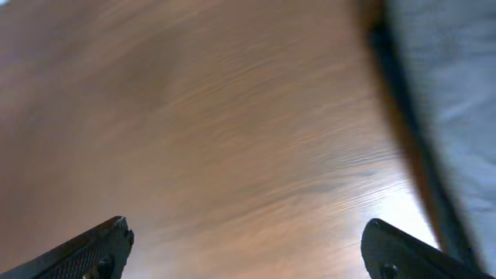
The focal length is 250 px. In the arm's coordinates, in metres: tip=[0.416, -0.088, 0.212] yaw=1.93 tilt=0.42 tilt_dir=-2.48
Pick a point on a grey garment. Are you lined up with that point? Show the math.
Grey garment: at (457, 85)
Going straight down, the gripper lands at: (270, 161)
Offset right in the picture ≈ 0.196 m
Offset up in the picture ≈ 0.088 m
Picture right, in the arm's axes = (cos(yaw), sin(yaw)) = (cos(1.93), sin(1.93)) = (-0.352, 0.936)
Picture up, in the arm's axes = (-sin(yaw), cos(yaw)) = (-0.936, -0.352)
Move = offset right × picture right + offset up × picture up = 0.196 × (-0.352, 0.936) + 0.088 × (-0.936, -0.352) = (-0.151, 0.152) m
Target = tip + move = (0.416, -0.088) + (-0.151, 0.152) = (0.265, 0.064) m
Distance to move = √((-0.151)² + 0.152²) = 0.214 m
Lined up (within 0.02 m)? 0.214 ≥ 0.02, so no
